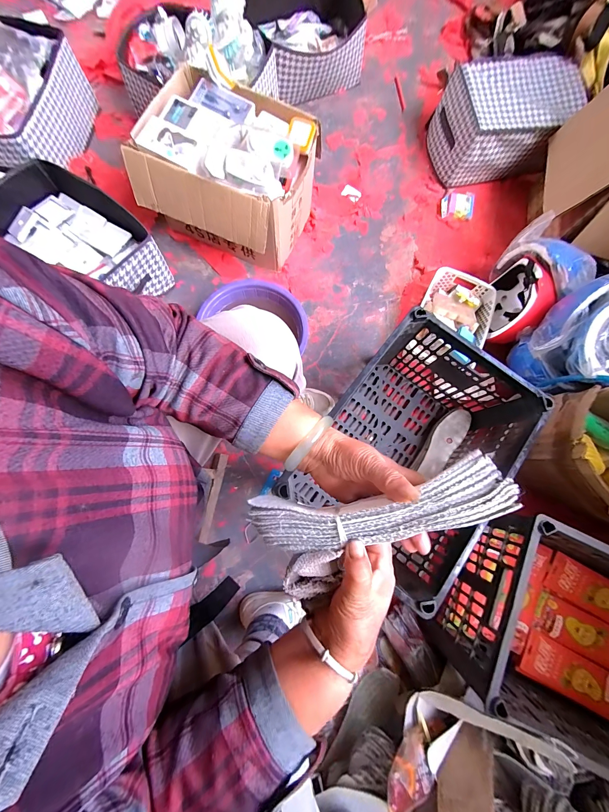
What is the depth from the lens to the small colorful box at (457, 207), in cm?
99.0
